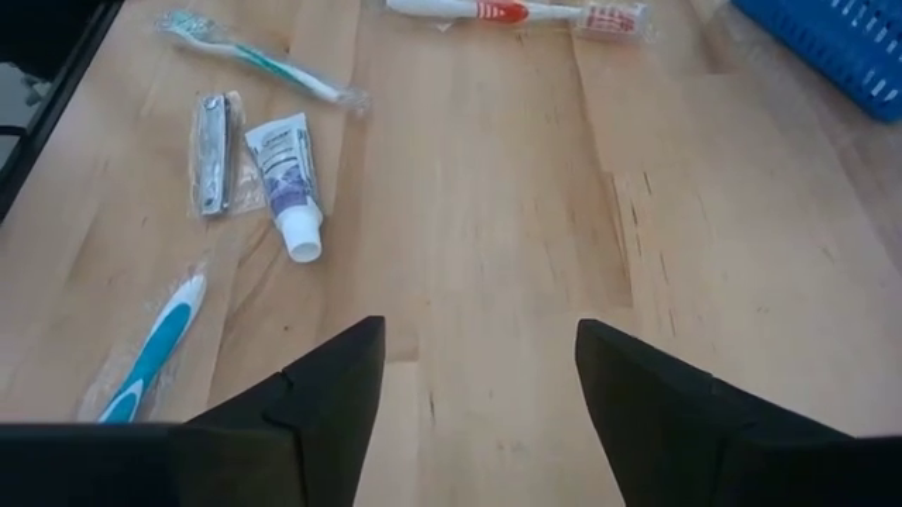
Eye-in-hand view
To find the clipper in a copy of this photo flipped top-to-bottom, should you look on the right or left?
(A) right
(B) left
Answer: (B) left
Would the clipper be cut away before the middle if you cropped the photo bit by bit from its left side?
(A) no
(B) yes
Answer: (B) yes
To group a napkin with the tube, which side of the photo, right or left, should it be placed on?
(A) right
(B) left
Answer: (B) left
